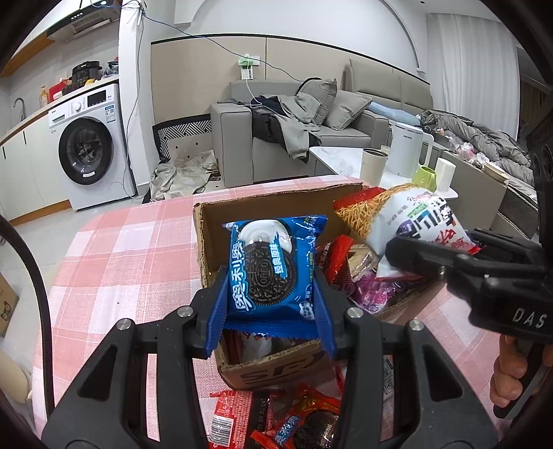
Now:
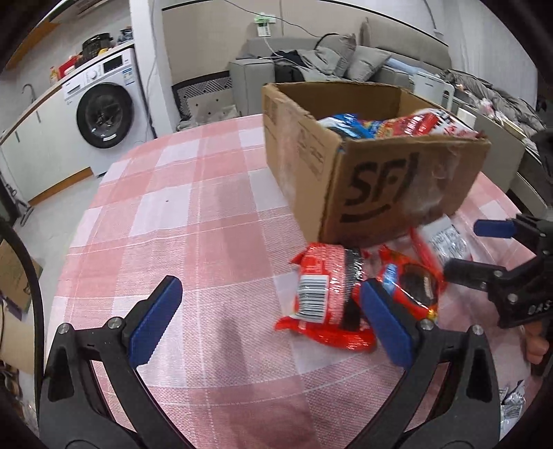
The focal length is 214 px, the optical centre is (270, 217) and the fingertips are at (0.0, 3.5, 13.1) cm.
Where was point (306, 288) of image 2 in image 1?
[216, 425]
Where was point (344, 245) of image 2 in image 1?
[255, 390]
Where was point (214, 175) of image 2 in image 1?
[159, 279]
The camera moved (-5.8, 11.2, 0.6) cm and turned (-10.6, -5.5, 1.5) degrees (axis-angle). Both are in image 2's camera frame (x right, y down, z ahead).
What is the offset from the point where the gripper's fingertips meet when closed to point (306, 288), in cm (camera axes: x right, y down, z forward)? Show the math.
In image 1: (216, 425)
Lens distortion: too large to triangulate
Estimated depth ≈ 13.4 cm
Right of the camera ≈ 2.4 cm
Down from the camera ≈ 4.7 cm
From the fingertips = (right, down, depth) − fingertips = (2.4, 4.7, 13.4) − (0.0, 3.5, 13.1) = (2.4, 1.2, 0.3) cm
Is that point where the fingertips would close? maybe
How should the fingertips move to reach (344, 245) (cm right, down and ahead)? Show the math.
In image 1: (255, 390)
Lens distortion: too large to triangulate
Estimated depth ≈ 17.3 cm
Right of the camera ≈ 6.3 cm
Down from the camera ≈ 2.4 cm
From the fingertips = (right, down, depth) − fingertips = (6.3, 2.4, 17.3) − (0.0, 3.5, 13.1) = (6.3, -1.1, 4.2) cm
Is that point where the fingertips would close? no
